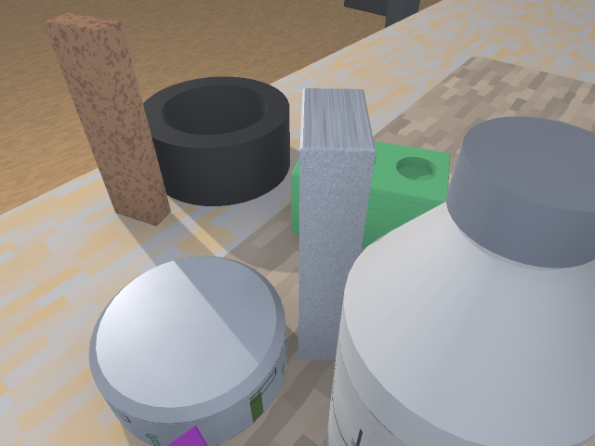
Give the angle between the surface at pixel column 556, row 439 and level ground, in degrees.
56
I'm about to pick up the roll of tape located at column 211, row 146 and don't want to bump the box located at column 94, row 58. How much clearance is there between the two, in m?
0.013
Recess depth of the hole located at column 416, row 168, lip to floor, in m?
0.007
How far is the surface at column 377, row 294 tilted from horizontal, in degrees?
56
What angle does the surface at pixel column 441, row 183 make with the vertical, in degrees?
90
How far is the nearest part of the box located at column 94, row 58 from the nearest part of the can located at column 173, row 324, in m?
0.067
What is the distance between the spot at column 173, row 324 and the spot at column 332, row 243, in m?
0.082
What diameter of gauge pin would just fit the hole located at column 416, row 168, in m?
0.024
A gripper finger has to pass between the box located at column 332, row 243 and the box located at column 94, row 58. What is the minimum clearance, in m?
0.111
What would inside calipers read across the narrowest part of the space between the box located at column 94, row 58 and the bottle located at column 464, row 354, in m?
0.166
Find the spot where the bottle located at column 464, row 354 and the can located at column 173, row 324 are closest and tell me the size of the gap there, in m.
0.027
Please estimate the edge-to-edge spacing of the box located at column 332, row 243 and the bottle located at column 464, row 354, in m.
0.017
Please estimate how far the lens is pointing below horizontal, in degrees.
42
